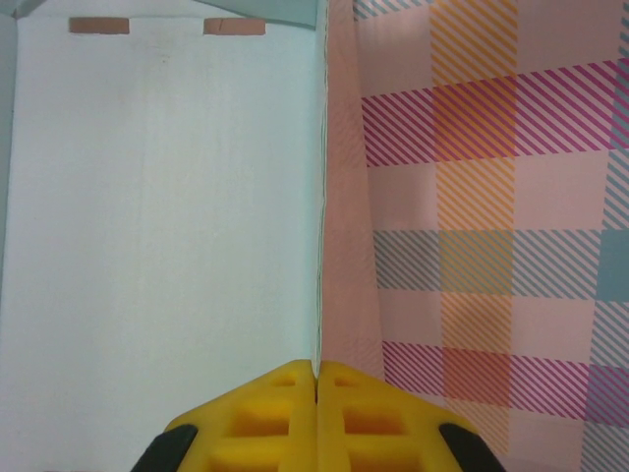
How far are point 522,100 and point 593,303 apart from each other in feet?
0.828

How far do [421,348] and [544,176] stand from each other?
0.285 metres

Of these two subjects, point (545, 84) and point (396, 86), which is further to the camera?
point (396, 86)

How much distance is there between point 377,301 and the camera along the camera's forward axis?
529mm

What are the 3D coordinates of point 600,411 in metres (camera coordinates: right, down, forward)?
(0.372, 0.223, 0.491)

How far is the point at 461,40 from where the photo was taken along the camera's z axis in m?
0.422

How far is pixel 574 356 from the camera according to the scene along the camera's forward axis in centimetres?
48.1

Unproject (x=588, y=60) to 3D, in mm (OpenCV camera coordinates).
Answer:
(280, -178, 385)

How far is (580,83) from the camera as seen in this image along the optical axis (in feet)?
1.290

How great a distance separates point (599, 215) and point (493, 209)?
0.107 meters

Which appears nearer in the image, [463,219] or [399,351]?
[463,219]

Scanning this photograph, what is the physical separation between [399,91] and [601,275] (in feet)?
1.042

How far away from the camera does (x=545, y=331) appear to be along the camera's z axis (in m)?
0.485

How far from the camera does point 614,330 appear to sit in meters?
0.454

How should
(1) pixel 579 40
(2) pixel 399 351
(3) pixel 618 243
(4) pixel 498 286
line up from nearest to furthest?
(1) pixel 579 40 < (3) pixel 618 243 < (4) pixel 498 286 < (2) pixel 399 351

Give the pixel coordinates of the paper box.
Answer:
(157,215)

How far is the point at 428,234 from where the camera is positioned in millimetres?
505

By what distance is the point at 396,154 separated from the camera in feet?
1.604
